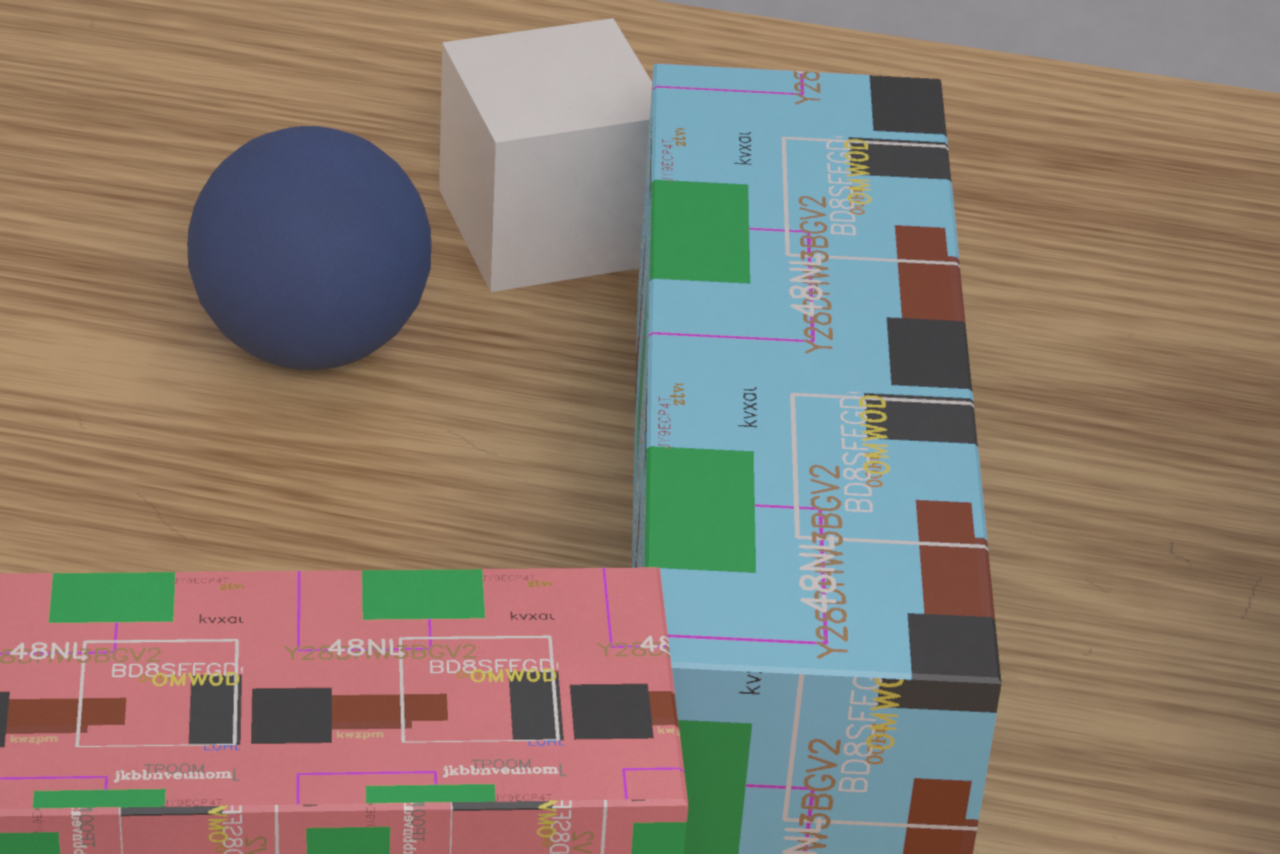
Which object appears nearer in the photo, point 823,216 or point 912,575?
point 912,575

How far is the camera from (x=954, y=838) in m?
0.66

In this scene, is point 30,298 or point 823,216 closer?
point 823,216

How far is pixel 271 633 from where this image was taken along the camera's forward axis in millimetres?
580

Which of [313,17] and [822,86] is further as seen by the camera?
[313,17]

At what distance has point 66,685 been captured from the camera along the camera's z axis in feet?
1.86

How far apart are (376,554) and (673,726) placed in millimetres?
197

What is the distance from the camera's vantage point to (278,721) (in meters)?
0.56

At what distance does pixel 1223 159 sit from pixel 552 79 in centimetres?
18.7

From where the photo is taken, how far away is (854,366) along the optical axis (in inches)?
27.69

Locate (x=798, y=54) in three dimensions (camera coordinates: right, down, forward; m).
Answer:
(0.043, -0.101, 0.918)

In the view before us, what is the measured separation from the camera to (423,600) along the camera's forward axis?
0.59 metres

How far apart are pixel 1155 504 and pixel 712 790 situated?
17.3 centimetres

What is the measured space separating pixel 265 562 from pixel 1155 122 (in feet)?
0.95

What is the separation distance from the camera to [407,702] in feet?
1.86

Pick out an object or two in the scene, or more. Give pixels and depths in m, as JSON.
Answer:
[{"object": "ball", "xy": [309, 247], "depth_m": 0.763}, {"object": "box", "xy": [813, 463], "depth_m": 0.678}]

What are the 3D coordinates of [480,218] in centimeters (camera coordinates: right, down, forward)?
(-3.9, -5.1, 82.6)

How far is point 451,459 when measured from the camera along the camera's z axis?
30.68 inches
